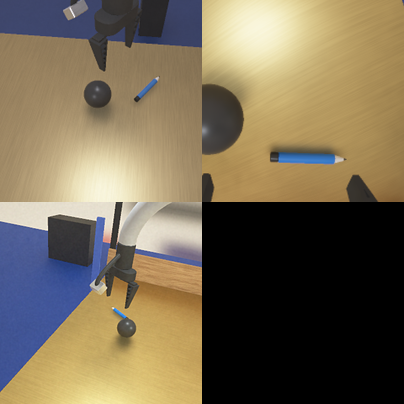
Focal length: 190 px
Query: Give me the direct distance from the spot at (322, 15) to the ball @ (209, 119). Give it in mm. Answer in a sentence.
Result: A straight line from the spot at (322, 15) to the ball @ (209, 119) would be 134 millimeters long.
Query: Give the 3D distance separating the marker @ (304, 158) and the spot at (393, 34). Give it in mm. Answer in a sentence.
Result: The direct distance between the marker @ (304, 158) and the spot at (393, 34) works out to 177 millimeters.
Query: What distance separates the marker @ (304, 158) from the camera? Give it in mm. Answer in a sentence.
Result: From the viewpoint of this photo, the marker @ (304, 158) is 227 millimeters away.
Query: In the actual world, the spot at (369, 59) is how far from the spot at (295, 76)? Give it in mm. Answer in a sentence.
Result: The real-world distance between the spot at (369, 59) and the spot at (295, 76) is approximately 82 millimeters.
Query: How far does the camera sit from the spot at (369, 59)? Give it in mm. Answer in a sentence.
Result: The estimated depth of the spot at (369, 59) from the camera is 192 millimeters.
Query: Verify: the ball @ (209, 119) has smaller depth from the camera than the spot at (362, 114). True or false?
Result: true
